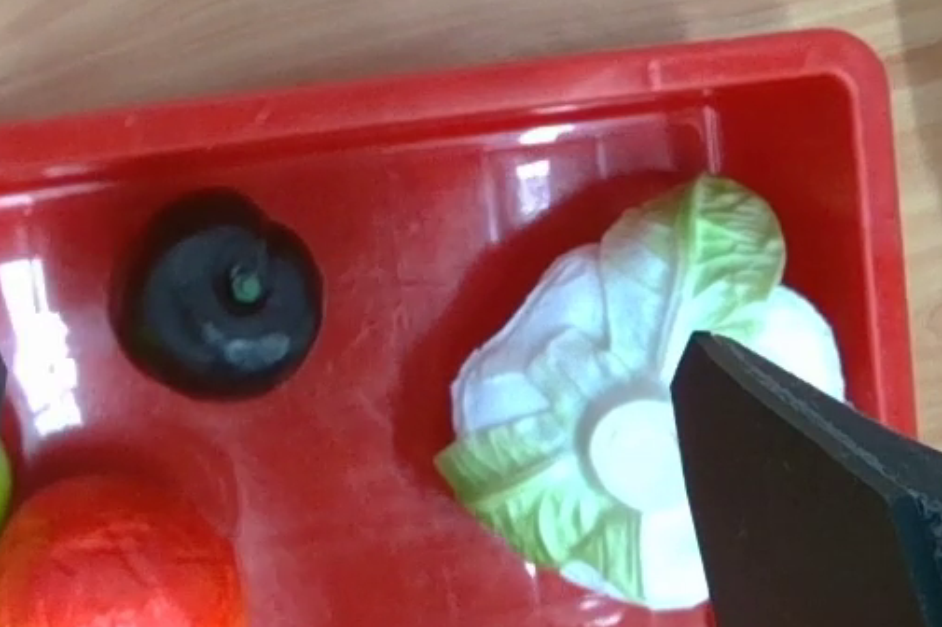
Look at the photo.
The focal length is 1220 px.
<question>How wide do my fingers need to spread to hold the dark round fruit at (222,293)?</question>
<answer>around 5.6 cm</answer>
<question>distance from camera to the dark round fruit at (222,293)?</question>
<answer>around 34.1 cm</answer>
